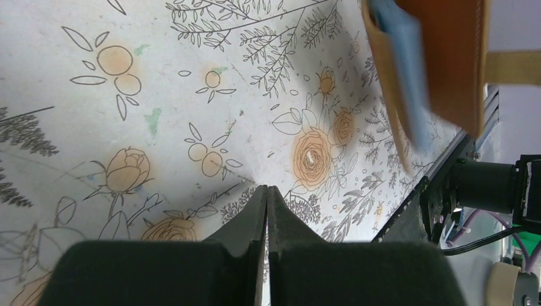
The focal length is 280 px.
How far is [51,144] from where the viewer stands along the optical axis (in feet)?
0.31

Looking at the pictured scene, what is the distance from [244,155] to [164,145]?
0.144 ft

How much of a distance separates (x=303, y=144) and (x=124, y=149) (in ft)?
0.35

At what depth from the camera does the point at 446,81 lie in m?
0.16

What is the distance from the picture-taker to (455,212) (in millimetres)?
384

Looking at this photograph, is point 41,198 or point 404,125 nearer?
point 41,198

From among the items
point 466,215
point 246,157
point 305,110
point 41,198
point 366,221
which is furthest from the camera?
point 466,215

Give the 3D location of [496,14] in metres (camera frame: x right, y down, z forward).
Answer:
(0.394, -0.249, 0.476)

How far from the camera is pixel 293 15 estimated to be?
16.7 cm

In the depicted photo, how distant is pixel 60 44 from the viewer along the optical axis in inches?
3.74

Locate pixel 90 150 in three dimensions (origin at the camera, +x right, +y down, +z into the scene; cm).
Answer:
(-6.9, -0.2, 10.3)

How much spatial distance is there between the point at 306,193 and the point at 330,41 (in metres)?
0.11

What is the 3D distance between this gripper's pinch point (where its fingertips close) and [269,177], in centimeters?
1.6

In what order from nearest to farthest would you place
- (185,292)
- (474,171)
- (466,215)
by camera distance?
(185,292), (474,171), (466,215)

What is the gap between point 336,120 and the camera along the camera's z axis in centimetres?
20.3

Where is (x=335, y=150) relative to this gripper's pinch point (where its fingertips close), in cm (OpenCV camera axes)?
(5.0, -2.3, 5.6)

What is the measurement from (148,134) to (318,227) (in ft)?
0.43

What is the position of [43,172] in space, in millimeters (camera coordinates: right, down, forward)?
(-80, 6, 95)

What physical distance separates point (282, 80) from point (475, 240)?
490 mm

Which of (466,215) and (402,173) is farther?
(466,215)

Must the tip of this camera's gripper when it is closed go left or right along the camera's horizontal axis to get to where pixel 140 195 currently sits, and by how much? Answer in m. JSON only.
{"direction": "left", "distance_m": 0.054}

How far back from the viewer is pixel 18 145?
0.295ft

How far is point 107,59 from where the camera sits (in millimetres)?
105

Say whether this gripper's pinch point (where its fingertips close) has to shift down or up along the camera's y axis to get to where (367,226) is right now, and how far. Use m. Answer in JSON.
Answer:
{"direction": "down", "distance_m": 0.045}

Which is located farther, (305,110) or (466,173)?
(466,173)

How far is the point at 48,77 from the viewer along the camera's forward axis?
9.4 cm

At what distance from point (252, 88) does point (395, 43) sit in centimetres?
7.6
